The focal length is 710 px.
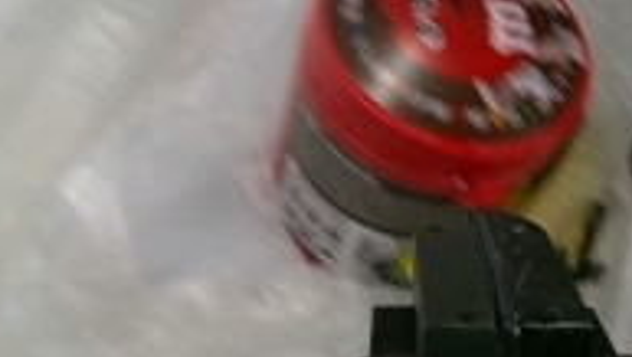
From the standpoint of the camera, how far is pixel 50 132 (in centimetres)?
20.8

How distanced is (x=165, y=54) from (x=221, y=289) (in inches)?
3.13

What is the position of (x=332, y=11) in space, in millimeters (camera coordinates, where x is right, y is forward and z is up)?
(4, 151, 34)

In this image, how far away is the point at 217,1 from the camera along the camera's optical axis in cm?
24.3

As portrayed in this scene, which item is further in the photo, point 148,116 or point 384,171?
point 148,116

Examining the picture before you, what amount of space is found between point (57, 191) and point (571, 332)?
154 mm

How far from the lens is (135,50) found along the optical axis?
0.748 feet

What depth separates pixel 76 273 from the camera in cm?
18.8

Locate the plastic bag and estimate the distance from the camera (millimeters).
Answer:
(8, 194), 196 millimeters

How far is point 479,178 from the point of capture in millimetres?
145

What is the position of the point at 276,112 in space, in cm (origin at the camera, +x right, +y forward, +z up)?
(-1.1, 22.6, 2.0)

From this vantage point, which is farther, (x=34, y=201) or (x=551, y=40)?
(x=34, y=201)

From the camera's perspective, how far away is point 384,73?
0.144 metres

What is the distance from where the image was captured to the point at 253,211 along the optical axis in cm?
20.4

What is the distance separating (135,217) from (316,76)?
0.071 metres

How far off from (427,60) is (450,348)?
3.15 inches

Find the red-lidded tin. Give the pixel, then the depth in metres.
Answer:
(440, 80), 0.144 metres

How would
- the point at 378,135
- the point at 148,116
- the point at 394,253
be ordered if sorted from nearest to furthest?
1. the point at 378,135
2. the point at 394,253
3. the point at 148,116

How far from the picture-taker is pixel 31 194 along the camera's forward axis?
0.643 feet
